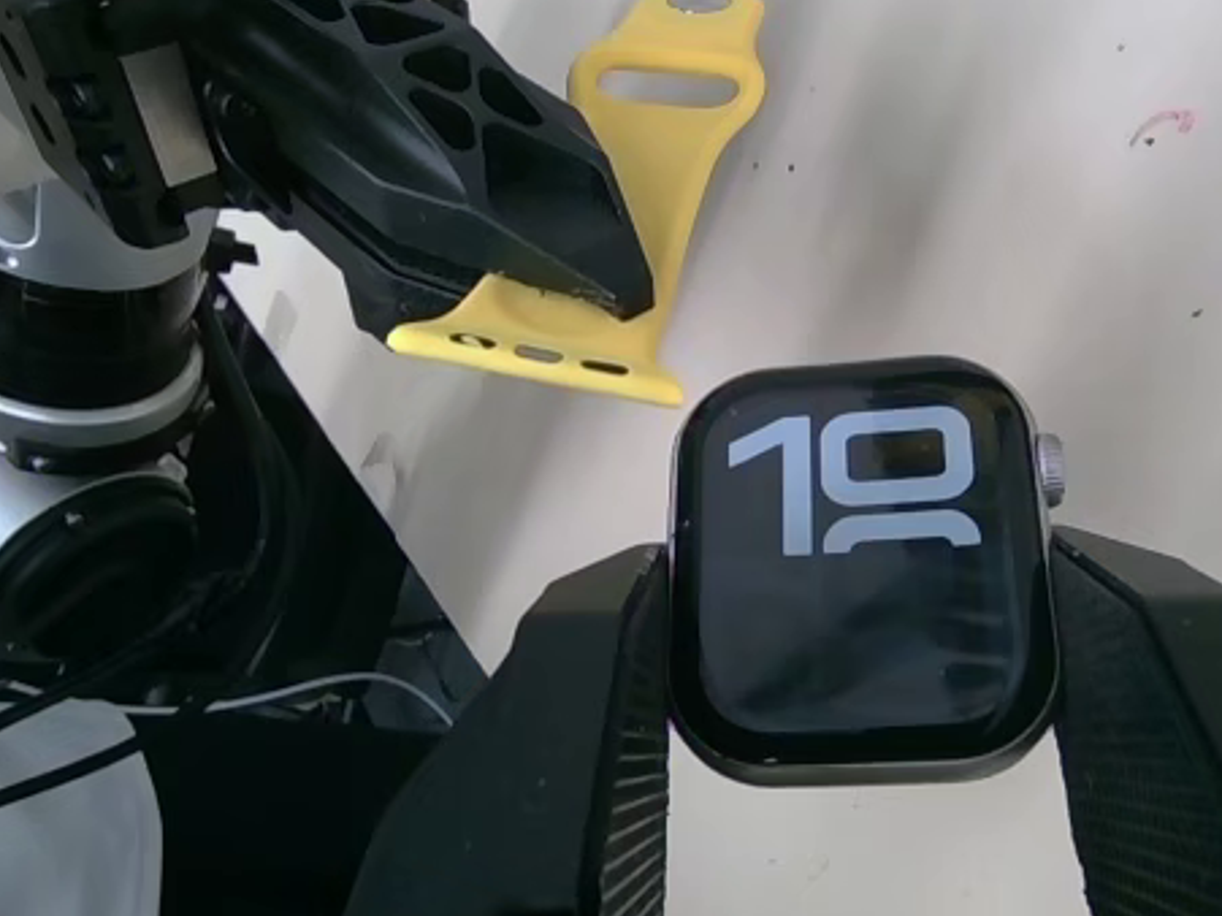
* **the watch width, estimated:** 3 centimetres.
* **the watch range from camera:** 10 centimetres.
